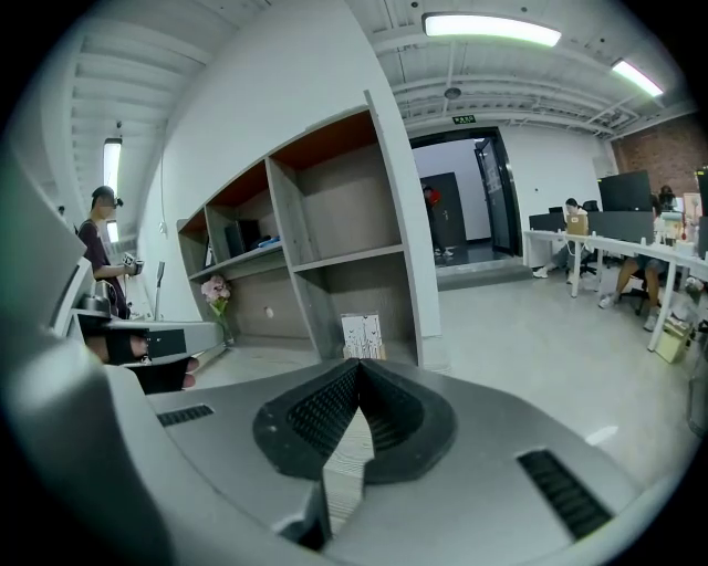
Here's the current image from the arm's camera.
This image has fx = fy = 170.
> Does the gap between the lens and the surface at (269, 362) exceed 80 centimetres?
Nope.
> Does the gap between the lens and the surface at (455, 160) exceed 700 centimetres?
Nope.
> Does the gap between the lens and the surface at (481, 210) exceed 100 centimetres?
Yep.
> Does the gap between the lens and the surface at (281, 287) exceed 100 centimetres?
Nope.
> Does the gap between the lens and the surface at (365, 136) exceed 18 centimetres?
Yep.
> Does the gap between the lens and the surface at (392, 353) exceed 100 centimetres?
Nope.
